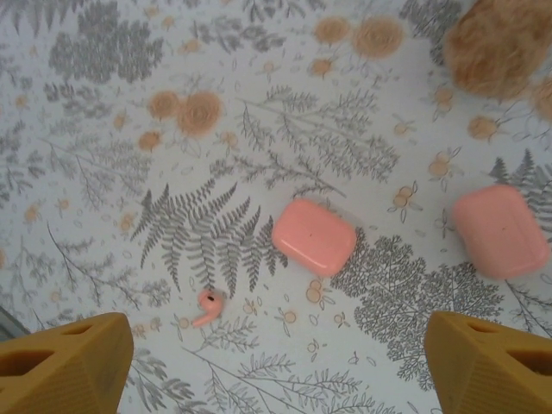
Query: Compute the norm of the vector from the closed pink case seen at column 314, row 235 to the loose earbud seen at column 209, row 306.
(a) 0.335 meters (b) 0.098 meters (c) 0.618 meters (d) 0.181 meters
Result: b
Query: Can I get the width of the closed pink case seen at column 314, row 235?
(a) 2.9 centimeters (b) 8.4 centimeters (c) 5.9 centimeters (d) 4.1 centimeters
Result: c
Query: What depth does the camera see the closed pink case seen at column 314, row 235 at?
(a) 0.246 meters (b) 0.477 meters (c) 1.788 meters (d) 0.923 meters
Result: a
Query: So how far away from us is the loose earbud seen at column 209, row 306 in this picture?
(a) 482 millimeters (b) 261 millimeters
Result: b
